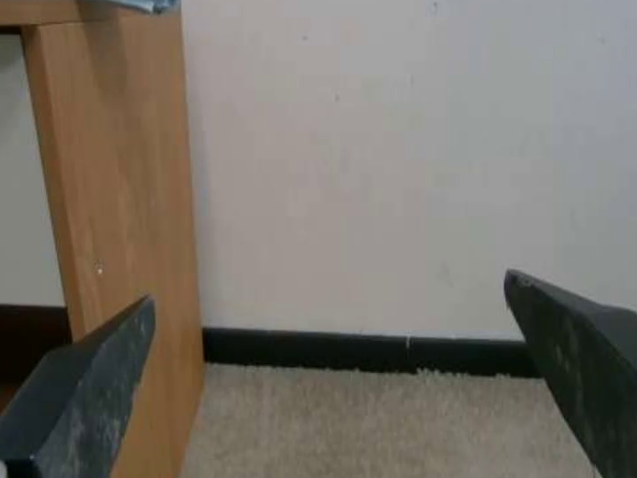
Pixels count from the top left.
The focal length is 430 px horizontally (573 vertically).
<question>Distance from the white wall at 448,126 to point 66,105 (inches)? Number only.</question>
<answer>20.9</answer>
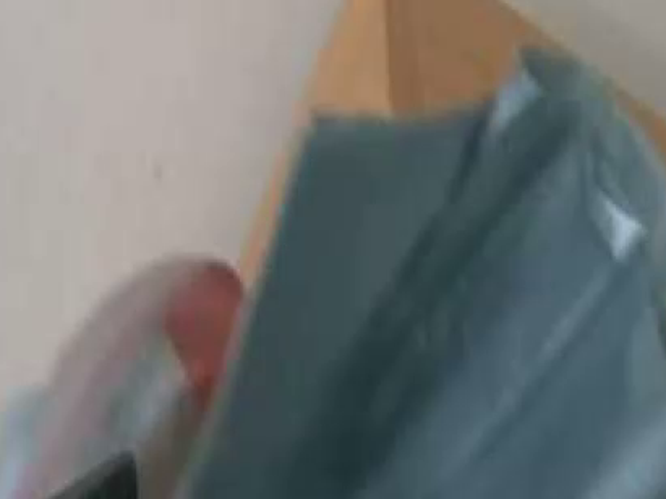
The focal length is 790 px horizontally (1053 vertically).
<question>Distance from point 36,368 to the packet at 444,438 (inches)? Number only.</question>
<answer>16.1</answer>
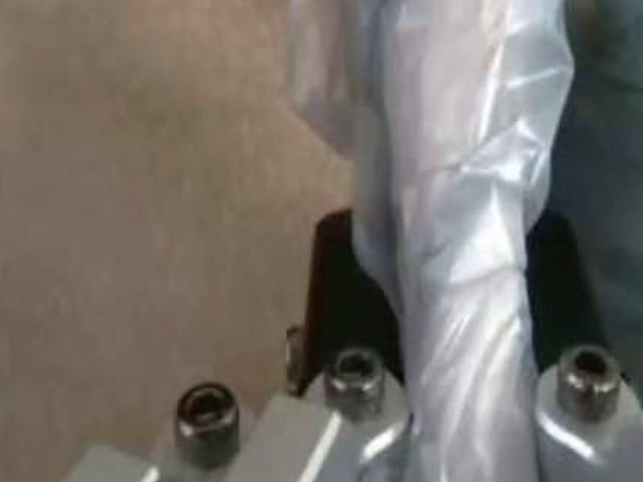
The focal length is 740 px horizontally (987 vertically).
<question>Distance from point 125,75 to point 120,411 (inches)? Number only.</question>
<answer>4.6</answer>
